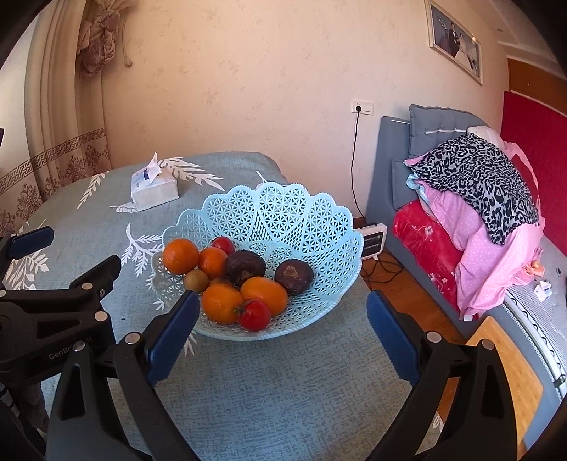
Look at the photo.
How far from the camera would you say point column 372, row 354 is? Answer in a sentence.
In this image, the depth of point column 372, row 354 is roughly 6.2 in.
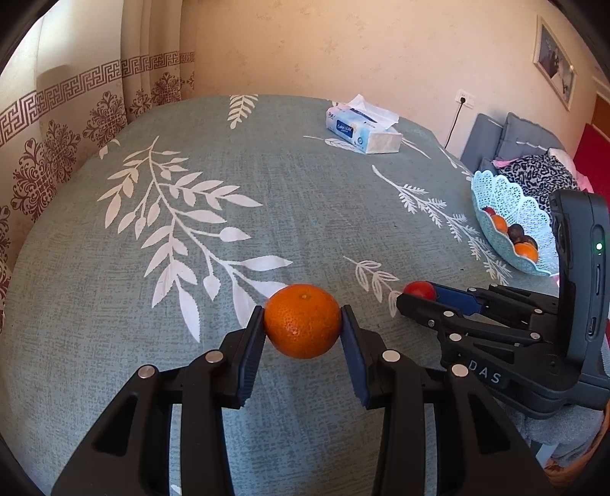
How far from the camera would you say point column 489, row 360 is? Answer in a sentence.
In this image, the depth of point column 489, row 360 is roughly 2.8 in.
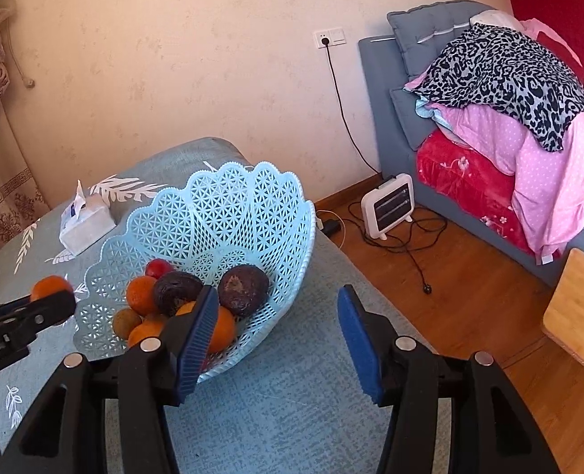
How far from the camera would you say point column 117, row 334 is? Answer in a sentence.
In this image, the depth of point column 117, row 334 is roughly 6.8 in.
